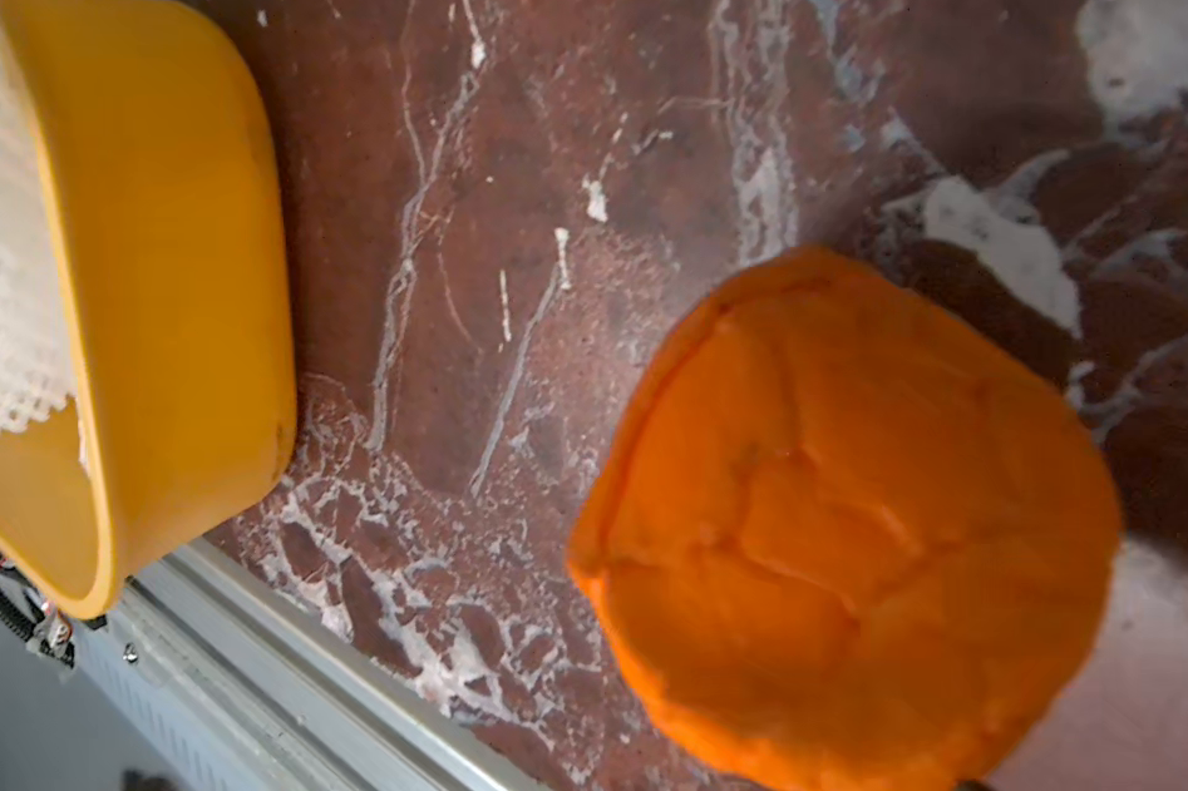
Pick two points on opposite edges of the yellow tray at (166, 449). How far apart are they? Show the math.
Physical span: about 15.7 cm
Edges: (67, 612), (178, 4)
Span in pixels = sqrt((178 - 67)^2 + (612 - 4)^2) = 618 px
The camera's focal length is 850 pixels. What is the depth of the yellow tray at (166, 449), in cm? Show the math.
Depth = focal length * physical span / span in pixels = 850 * 15.7 / 618 = 21.6 cm
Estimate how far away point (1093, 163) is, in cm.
11.4
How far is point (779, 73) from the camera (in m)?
0.14
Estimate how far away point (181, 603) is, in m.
0.35
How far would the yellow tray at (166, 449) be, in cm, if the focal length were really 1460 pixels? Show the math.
Depth = focal length * physical span / span in pixels = 1460 * 15.7 / 618 = 37.1 cm
